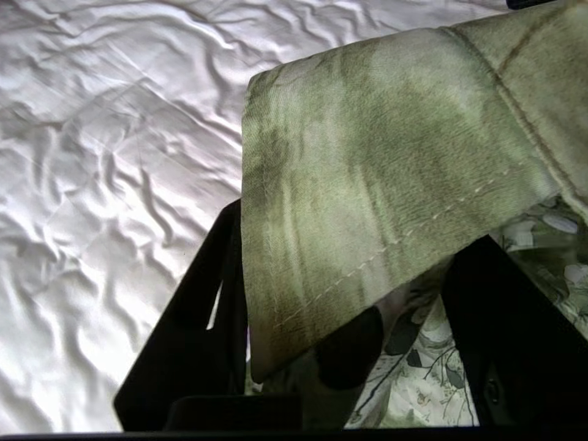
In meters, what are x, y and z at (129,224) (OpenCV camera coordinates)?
(-0.202, 0.005, 0.492)

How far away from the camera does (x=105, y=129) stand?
0.55 m

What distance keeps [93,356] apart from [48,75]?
16.59 inches

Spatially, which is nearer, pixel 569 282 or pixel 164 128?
pixel 569 282

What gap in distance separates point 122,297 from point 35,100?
33.9cm

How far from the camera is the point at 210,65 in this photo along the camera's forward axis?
0.55 metres

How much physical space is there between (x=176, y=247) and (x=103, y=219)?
0.11 m

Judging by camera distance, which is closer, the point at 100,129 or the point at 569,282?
the point at 569,282

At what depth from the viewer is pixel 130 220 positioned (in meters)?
0.49

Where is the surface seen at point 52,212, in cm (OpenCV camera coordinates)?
(-30.6, -1.0, 50.7)

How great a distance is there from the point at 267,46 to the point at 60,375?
0.48m

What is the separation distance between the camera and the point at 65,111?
1.865ft

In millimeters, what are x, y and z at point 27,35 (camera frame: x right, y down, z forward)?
(-414, -287, 626)

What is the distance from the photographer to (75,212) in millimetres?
503

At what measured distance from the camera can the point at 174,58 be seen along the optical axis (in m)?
0.56

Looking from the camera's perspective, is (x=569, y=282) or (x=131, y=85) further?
(x=131, y=85)

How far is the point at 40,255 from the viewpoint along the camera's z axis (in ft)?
1.59

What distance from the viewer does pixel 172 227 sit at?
1.598 feet

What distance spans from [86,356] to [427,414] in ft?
1.22

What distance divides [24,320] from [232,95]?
36.9 cm

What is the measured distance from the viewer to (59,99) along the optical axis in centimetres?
57.7
